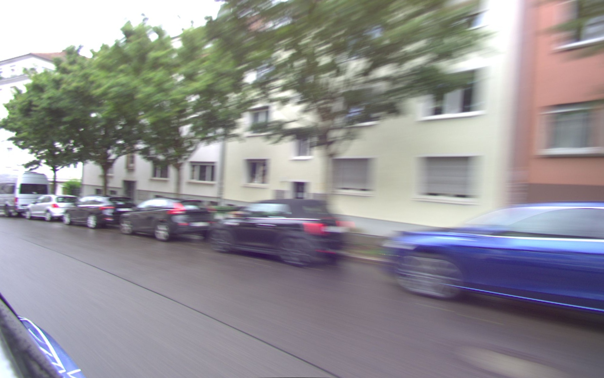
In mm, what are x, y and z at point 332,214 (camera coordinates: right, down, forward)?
(819, 587, 7226)

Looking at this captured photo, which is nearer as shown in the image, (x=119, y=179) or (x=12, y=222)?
(x=12, y=222)

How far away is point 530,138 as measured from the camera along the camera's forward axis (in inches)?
363

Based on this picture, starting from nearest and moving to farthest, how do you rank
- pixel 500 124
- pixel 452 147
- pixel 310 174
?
pixel 500 124 → pixel 452 147 → pixel 310 174

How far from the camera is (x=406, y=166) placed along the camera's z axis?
11.6m

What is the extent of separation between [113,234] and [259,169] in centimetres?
1058

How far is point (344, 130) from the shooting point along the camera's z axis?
9593 millimetres

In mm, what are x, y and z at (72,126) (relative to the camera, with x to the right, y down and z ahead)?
(-13088, -3491, 18253)

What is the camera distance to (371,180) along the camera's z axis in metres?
12.8

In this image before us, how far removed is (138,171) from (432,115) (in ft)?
69.1

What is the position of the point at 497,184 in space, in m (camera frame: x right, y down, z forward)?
(6.19, -0.09, 9.71)

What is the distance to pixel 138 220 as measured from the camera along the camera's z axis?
36.1ft

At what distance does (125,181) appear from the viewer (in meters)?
24.5

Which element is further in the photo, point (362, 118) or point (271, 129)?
point (271, 129)

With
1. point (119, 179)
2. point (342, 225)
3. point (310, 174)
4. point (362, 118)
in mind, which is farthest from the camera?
point (119, 179)

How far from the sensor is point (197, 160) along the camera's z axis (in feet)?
67.7

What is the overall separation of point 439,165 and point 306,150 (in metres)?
6.32

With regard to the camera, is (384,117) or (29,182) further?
(29,182)

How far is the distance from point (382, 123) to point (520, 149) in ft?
15.2

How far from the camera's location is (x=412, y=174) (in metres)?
11.4

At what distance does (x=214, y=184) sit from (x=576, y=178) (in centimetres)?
1718

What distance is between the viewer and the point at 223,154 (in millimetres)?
19267

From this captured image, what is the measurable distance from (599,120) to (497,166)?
2513 millimetres
